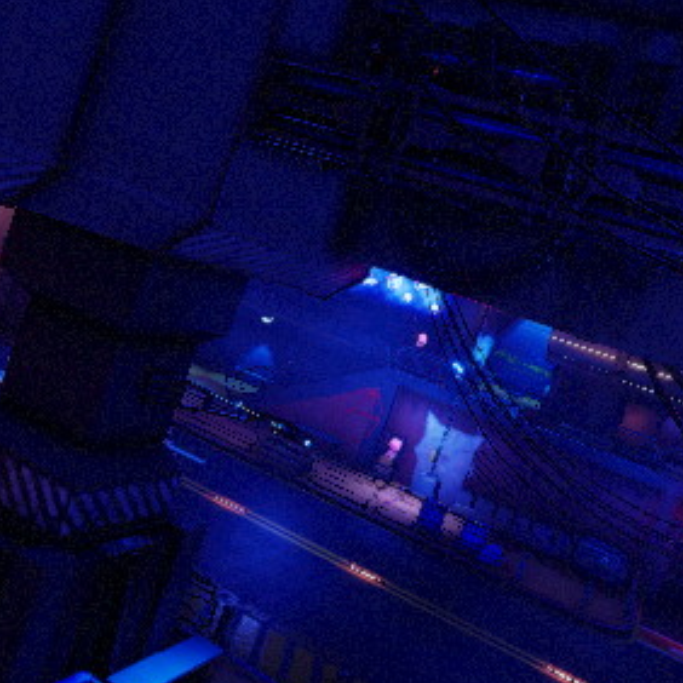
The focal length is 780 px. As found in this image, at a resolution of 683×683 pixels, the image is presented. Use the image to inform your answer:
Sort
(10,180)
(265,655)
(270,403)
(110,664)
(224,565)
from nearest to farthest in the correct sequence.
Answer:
(10,180) < (110,664) < (265,655) < (224,565) < (270,403)

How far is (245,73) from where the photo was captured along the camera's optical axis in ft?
35.8

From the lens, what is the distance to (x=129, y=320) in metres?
11.9

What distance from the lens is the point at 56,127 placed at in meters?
10.2

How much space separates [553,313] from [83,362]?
7785mm

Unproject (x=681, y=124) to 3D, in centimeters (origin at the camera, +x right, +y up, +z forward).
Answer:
(505, 323, 1104)

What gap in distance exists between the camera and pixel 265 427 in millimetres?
36992

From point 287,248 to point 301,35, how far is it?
139 inches

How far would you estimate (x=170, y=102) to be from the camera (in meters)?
10.7

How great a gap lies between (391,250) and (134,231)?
4.91 meters

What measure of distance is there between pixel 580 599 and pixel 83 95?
78.7 ft

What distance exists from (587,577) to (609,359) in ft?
35.7

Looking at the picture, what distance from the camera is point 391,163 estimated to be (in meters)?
10.2

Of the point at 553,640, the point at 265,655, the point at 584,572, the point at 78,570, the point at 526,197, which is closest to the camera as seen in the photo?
the point at 526,197

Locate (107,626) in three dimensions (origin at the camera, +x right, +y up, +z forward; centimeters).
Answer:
(-380, -464, 1323)

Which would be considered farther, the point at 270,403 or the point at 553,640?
the point at 270,403

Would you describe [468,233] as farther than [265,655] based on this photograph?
No

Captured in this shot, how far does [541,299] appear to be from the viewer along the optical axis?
42.8 ft

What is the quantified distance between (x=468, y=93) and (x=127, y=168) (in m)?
5.66

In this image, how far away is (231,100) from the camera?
10938 mm

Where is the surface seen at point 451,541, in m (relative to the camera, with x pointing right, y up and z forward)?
(4.18, -7.34, 28.94)

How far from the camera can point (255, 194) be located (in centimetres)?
1193

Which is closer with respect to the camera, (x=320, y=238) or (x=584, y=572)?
(x=320, y=238)
